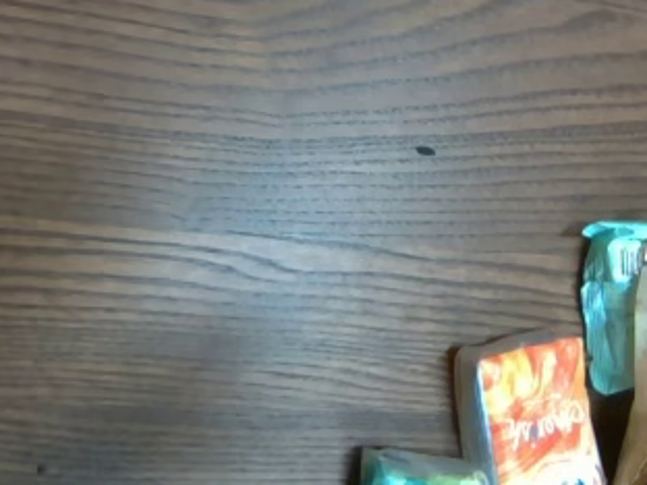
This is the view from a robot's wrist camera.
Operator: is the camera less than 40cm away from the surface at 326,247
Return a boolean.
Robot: true
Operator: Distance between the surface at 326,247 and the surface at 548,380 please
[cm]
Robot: 10.8cm
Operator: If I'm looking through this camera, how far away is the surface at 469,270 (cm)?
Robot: 30.0cm
